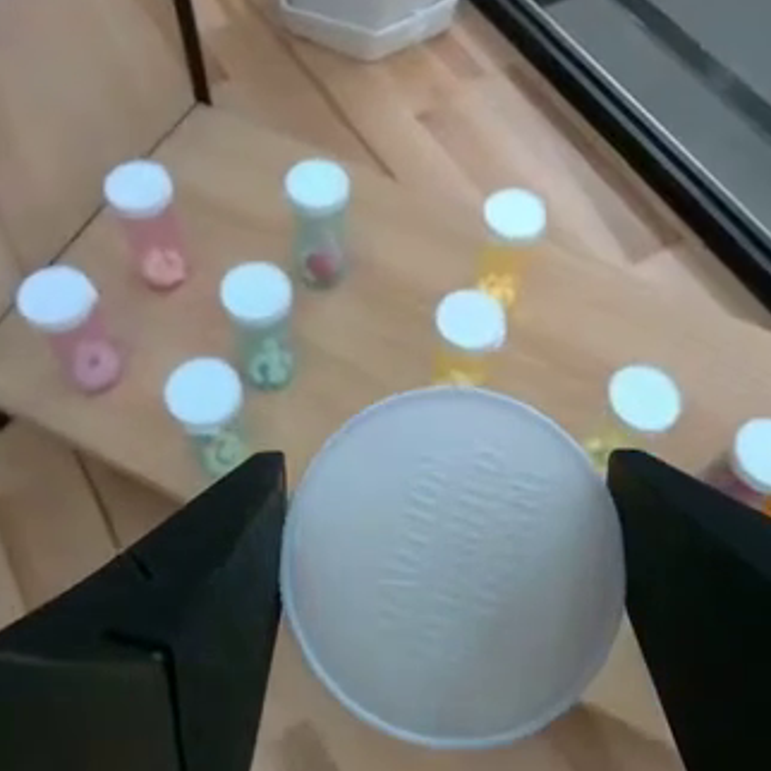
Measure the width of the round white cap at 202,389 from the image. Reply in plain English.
My estimate is 1.0 inches.
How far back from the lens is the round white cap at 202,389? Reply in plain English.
The round white cap at 202,389 sits about 10.6 inches away.
